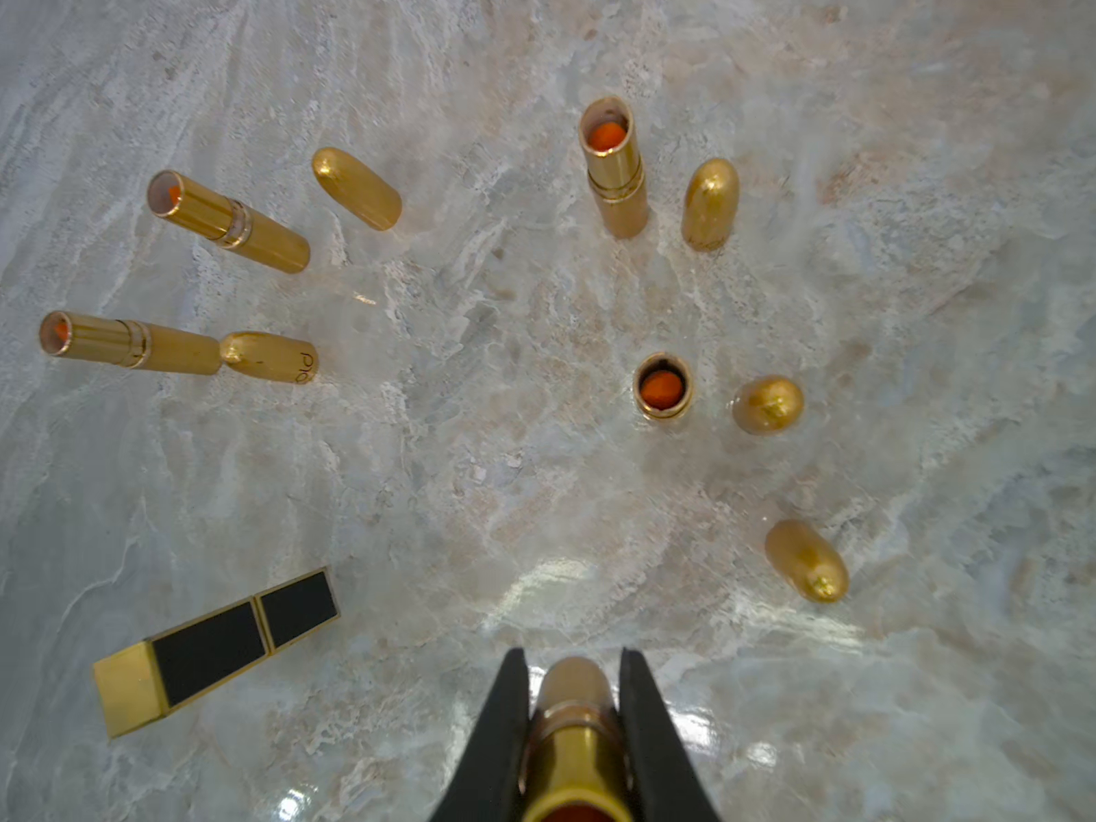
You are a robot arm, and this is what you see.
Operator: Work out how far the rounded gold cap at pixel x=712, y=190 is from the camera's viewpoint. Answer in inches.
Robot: approximately 6 in
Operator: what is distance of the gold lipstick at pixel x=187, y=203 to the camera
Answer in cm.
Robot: approximately 17 cm
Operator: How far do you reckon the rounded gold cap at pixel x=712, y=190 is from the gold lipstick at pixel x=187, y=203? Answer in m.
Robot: approximately 0.19 m
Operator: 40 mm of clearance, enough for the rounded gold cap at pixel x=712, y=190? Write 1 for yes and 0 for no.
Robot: 1
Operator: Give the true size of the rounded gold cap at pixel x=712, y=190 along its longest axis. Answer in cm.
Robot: approximately 3 cm
